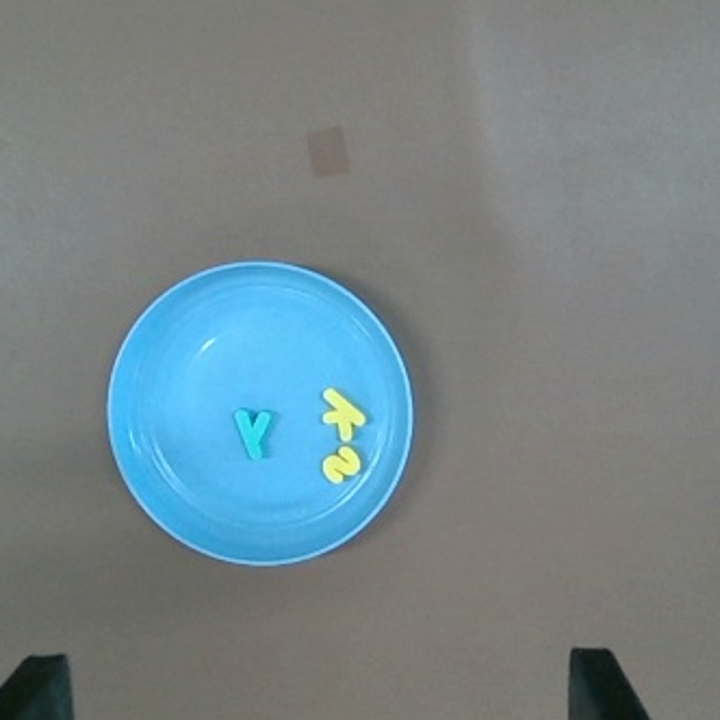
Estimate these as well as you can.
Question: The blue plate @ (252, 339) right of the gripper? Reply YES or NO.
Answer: NO

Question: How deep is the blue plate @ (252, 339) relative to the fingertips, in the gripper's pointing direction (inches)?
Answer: 16 in

